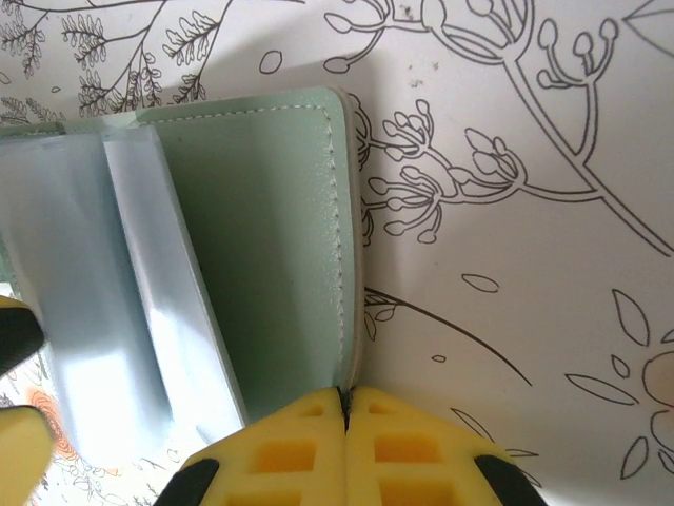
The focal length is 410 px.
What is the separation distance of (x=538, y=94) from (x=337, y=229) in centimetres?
4.4

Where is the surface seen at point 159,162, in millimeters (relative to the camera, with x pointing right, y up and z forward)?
(-43, 21, 97)

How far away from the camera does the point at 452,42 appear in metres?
0.068

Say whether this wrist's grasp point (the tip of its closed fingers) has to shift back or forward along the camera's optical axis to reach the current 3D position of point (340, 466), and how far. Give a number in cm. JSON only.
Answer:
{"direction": "back", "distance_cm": 3.2}

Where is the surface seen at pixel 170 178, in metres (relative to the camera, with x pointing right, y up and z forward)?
(-0.041, 0.018, 0.098)

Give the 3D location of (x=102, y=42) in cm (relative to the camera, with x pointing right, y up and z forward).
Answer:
(-6.3, 5.6, 10.8)

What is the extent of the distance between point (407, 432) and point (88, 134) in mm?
110

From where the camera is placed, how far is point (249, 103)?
0.088m

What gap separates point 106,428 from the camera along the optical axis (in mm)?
131

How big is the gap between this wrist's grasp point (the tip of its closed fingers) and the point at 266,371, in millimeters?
28

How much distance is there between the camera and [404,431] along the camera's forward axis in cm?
7.1

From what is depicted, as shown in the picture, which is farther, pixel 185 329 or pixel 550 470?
pixel 185 329

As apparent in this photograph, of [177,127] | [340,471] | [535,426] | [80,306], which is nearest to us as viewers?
[340,471]

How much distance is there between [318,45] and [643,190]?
0.061 meters

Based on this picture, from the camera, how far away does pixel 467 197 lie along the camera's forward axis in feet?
0.243

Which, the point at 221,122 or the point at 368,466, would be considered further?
the point at 221,122

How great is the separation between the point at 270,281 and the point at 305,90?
0.045 m

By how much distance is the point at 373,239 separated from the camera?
8.6 cm

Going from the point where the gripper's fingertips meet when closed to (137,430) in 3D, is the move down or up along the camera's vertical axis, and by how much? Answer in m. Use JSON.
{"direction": "down", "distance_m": 0.022}

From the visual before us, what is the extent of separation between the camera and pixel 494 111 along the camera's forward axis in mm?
68

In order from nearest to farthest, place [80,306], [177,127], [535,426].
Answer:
[535,426] → [177,127] → [80,306]

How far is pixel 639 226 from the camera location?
63 mm

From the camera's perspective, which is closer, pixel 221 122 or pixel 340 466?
pixel 340 466

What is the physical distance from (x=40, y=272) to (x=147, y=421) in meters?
0.057

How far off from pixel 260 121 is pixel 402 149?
3.2 centimetres

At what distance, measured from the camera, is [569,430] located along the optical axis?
77mm

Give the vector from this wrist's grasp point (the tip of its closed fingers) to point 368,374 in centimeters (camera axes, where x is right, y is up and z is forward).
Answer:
(0.5, 0.7, 0.4)
